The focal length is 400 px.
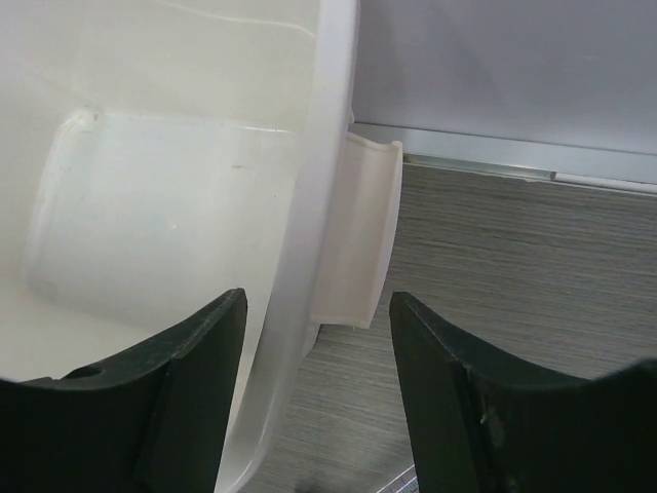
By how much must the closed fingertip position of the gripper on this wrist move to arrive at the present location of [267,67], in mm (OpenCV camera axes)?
(-31, -129, 93)

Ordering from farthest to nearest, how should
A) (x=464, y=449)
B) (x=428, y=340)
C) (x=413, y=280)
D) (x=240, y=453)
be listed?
(x=413, y=280), (x=240, y=453), (x=428, y=340), (x=464, y=449)

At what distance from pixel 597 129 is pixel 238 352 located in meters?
0.282

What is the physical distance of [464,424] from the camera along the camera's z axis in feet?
0.234

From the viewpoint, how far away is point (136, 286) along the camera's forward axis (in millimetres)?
344

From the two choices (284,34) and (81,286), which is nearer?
(284,34)

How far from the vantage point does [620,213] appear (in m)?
0.281

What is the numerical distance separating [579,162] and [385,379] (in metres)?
0.213

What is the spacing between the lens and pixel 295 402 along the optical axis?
309 millimetres

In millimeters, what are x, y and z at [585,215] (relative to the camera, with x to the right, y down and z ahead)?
(187, -26, 285)

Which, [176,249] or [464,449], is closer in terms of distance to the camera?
[464,449]

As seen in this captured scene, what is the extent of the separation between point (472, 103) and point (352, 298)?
0.181 meters

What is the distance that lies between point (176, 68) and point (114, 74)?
60 mm

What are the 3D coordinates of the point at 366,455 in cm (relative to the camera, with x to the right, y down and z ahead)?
(3.2, 15.0, 29.4)

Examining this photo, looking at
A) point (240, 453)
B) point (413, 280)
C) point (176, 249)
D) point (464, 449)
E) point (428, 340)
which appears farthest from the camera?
point (176, 249)

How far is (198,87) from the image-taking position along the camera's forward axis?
0.289 meters

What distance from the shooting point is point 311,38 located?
202mm

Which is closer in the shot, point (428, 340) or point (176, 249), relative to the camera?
point (428, 340)

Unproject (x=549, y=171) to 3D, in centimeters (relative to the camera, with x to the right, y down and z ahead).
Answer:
(16.8, -5.9, 29.6)

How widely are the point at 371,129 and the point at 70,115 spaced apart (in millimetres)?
278

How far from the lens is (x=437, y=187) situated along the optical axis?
1.004ft

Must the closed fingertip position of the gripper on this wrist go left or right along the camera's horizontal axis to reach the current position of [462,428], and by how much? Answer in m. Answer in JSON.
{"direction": "right", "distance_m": 0.027}

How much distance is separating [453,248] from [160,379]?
0.856 feet

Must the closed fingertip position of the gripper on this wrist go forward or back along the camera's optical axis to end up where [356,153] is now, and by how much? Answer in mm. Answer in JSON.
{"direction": "forward", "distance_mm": 22}

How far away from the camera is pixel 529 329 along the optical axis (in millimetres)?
283

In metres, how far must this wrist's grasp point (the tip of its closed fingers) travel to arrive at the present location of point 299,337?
0.021

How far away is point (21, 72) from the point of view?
312 mm
